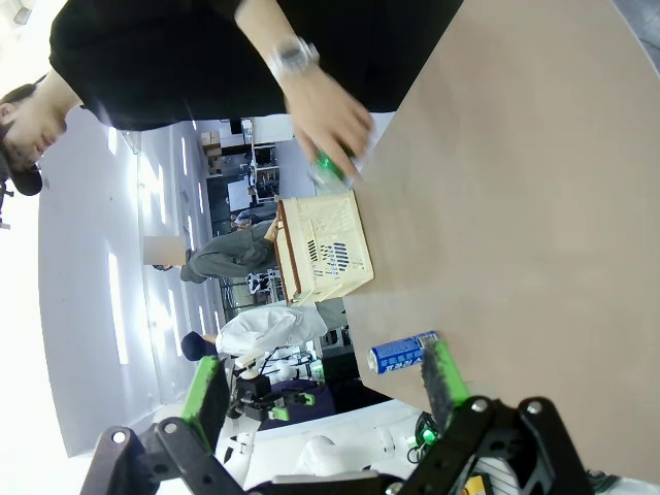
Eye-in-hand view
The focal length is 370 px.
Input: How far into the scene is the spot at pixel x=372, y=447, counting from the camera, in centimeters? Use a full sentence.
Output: The distance between the lens and the spot at pixel x=372, y=447 is 103.3 cm.
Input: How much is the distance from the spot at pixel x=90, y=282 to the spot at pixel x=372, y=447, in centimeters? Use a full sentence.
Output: Between the spot at pixel x=90, y=282 and the spot at pixel x=372, y=447, the distance is 275.0 cm.
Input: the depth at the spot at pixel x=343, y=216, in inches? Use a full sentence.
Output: From where the picture was taken, the spot at pixel x=343, y=216 is about 37.5 in away.
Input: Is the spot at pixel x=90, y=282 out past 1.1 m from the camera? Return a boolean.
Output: True
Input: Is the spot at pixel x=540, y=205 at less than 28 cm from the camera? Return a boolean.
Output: False
